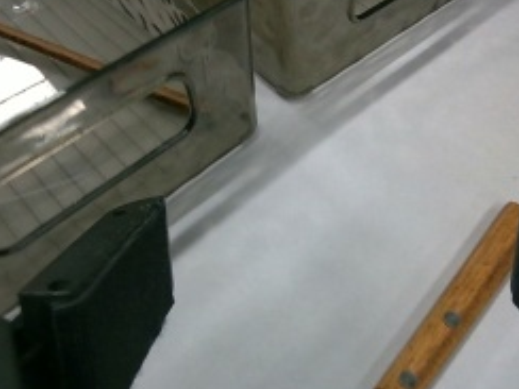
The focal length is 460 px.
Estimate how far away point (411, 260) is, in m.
0.187
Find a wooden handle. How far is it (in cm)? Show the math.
Position in the image: (447, 322)
Edge pixels: (439, 295), (476, 321)
Size in the image = √((476 - 439)² + (321 - 295)²) = 45 px
Physical size ≈ 1.5 cm
Depth = focal length · physical size / size in the image = 460 · 1.5 / 45 = 15.3 cm
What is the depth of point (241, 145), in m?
0.215
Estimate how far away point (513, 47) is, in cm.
25.7
